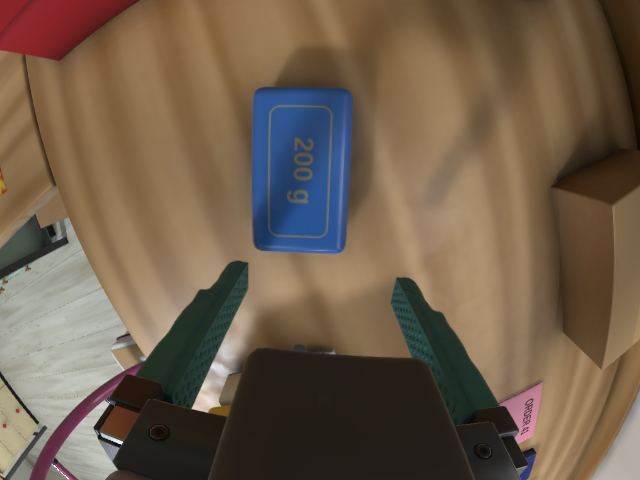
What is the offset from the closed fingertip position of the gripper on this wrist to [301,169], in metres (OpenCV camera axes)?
(-0.011, -0.062, -0.007)

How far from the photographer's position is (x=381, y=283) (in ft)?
0.719

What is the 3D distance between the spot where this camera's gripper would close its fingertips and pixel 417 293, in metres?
0.052

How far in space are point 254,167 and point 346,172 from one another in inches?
1.97

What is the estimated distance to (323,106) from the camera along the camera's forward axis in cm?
15.0

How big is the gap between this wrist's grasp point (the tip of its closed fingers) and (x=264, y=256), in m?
0.063

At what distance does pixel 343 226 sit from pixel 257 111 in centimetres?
7.9

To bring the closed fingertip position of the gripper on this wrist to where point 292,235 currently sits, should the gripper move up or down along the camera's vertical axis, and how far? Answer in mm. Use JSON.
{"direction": "up", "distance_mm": 27}

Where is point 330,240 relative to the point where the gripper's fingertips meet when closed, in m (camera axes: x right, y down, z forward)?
(0.005, -0.024, 0.005)

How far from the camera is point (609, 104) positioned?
168 mm

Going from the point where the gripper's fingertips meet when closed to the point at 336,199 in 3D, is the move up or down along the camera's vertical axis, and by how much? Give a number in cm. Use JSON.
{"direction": "up", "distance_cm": 4.6}

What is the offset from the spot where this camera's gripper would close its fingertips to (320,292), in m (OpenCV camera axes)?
(0.000, 0.014, 0.055)

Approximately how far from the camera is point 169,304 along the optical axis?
0.747 feet

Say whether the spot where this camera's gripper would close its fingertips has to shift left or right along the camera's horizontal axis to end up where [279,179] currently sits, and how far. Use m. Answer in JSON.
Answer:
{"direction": "left", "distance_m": 0.023}

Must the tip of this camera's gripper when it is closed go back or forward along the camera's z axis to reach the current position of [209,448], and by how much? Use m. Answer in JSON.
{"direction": "back", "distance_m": 0.121}

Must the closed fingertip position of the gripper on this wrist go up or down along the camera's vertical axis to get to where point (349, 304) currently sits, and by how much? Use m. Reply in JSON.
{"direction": "down", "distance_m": 0.024}

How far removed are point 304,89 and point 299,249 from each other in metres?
0.089

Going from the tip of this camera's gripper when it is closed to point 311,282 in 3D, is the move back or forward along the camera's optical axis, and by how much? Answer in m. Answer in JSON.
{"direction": "forward", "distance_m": 0.052}

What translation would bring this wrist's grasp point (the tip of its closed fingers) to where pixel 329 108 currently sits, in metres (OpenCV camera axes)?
(0.004, -0.093, -0.017)

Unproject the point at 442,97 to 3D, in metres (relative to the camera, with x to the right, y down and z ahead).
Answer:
(0.082, -0.095, 0.178)
